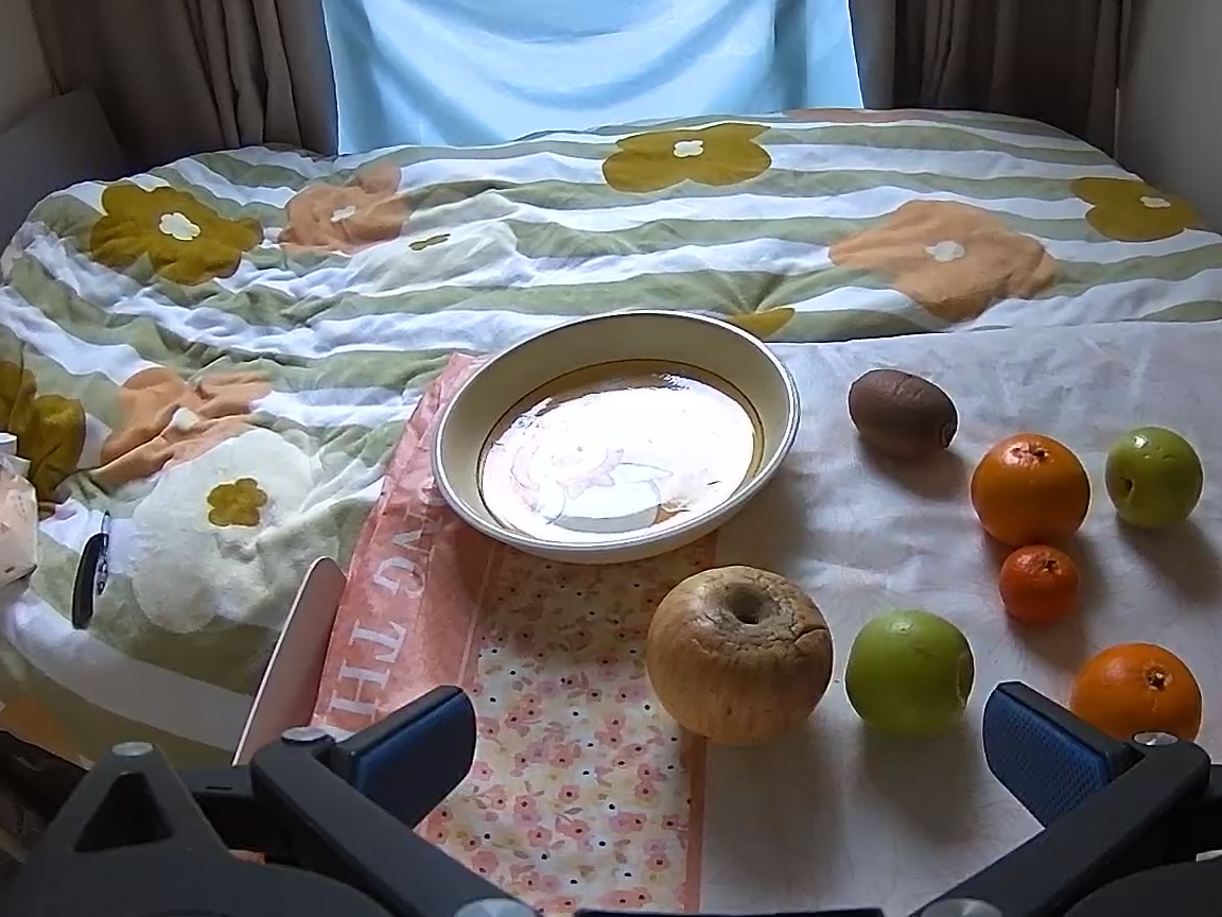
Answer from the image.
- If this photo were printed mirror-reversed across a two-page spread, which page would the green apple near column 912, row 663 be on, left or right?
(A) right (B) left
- (B) left
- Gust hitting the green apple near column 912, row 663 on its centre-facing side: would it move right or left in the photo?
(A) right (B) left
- (A) right
